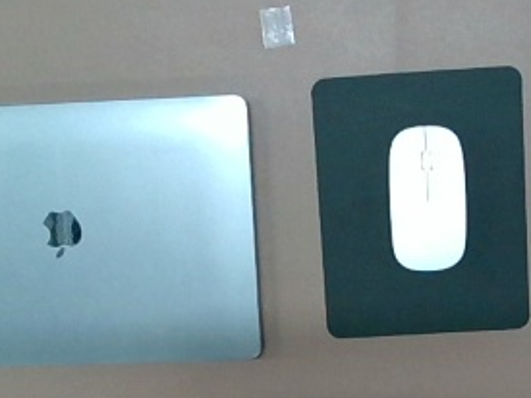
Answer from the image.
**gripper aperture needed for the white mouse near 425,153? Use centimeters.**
5.8 centimeters.

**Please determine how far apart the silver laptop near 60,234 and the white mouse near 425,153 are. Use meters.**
0.298 meters.

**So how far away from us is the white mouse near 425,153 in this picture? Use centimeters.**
58.7 centimeters.

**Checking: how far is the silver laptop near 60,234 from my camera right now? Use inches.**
23.6 inches.

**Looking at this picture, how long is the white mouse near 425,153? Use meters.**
0.114 meters.

